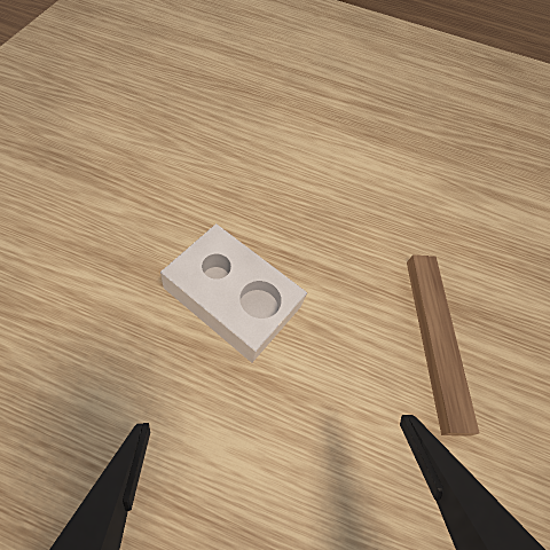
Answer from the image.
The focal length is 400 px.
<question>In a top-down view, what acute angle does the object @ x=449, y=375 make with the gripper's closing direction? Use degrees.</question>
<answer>87 degrees</answer>
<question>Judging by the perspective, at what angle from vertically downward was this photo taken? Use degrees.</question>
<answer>31 degrees</answer>
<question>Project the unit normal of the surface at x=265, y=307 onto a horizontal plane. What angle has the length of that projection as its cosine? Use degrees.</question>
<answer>90 degrees</answer>
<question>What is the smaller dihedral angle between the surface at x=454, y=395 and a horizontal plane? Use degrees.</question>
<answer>0 degrees</answer>
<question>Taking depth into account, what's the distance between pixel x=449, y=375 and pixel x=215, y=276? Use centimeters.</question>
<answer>14 cm</answer>
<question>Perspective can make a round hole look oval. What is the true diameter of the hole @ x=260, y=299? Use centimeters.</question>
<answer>2 cm</answer>
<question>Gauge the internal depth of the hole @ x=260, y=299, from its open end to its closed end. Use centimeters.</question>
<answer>1 cm</answer>
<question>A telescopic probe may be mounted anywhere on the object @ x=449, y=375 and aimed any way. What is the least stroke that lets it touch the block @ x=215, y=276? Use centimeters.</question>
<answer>7 cm</answer>
